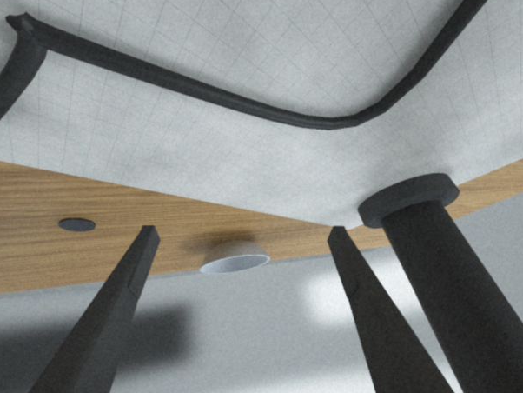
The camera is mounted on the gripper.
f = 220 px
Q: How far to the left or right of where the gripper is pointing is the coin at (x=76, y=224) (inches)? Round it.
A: 5 in to the left
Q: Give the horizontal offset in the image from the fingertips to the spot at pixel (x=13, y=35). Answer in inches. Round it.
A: 3 in to the left
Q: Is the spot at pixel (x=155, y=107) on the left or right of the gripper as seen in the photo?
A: left
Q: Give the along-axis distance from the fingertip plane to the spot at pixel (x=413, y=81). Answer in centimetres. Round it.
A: ~4 cm
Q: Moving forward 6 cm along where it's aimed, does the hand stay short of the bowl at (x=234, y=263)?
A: yes
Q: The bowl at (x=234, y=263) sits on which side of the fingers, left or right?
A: left
